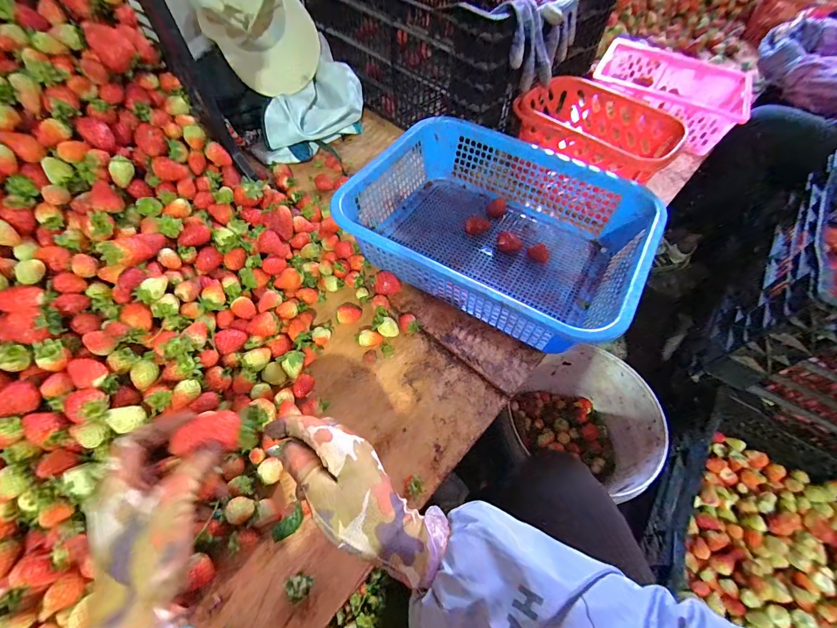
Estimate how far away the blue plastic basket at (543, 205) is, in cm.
52.2
